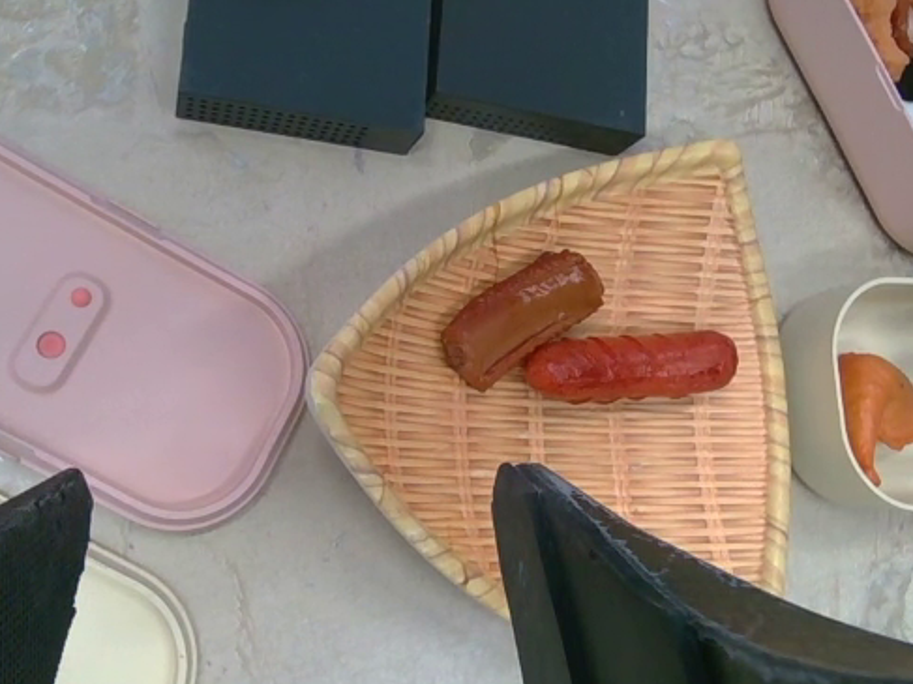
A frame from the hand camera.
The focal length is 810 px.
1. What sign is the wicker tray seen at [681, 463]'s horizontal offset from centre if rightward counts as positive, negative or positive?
positive
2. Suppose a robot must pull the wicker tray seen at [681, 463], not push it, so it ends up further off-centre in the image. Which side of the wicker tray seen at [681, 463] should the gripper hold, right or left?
right
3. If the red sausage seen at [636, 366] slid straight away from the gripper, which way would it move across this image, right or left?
right
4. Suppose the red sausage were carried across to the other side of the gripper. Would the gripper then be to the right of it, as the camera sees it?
yes
